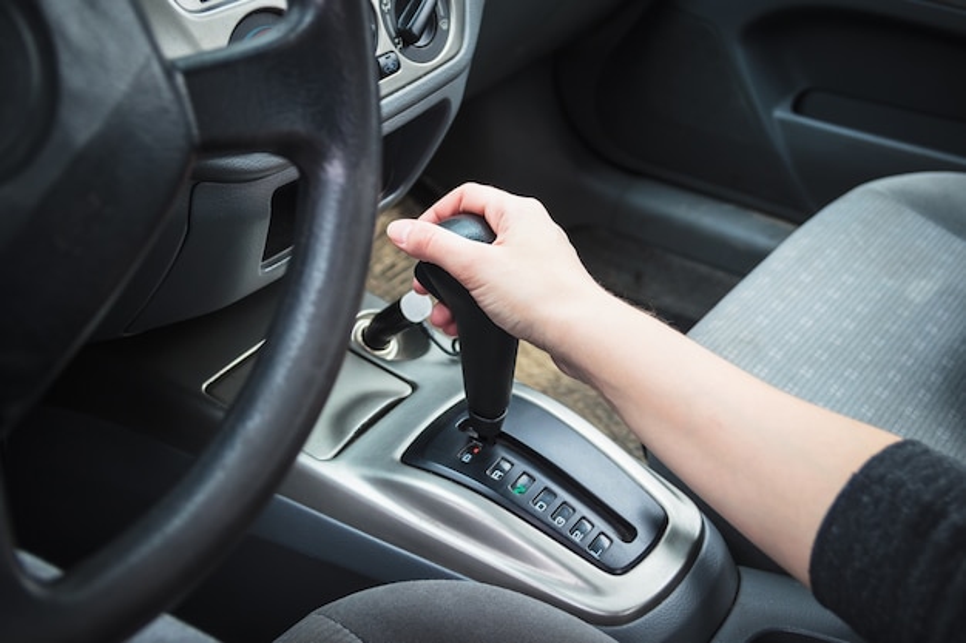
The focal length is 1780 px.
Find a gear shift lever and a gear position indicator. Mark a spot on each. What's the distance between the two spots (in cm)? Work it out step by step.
Gear shift lever: at (476, 338), depth: about 123.4 cm
Gear position indicator: at (539, 494), depth: about 132.5 cm
Offset across the image: about 12.6 cm
Depth offset = 132.5 - 123.4 = 9.1 cm
Straight-line distance = sqrt(offset across the image^2 + depth offset^2) = sqrt(12.6^2 + 9.1^2) = 15.5 cm
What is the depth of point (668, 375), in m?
1.151
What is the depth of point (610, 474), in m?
1.348
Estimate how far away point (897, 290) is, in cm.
147.4
